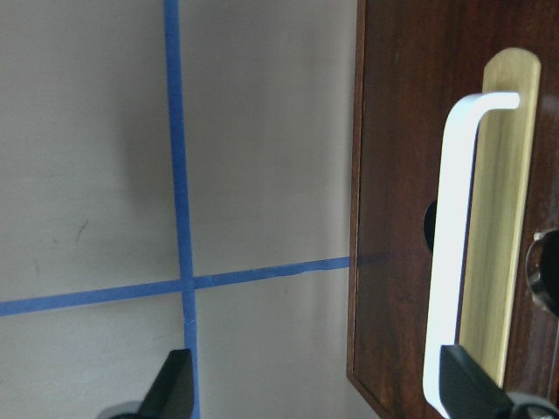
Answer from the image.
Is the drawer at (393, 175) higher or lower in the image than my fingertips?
In the image, the drawer at (393, 175) appears higher than the fingertips.
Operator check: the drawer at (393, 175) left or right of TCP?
Looks like right.
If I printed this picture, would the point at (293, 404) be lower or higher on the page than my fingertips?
The point at (293, 404) is lower in the picture.
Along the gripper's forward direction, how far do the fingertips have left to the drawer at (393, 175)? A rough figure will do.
Something like 14cm.
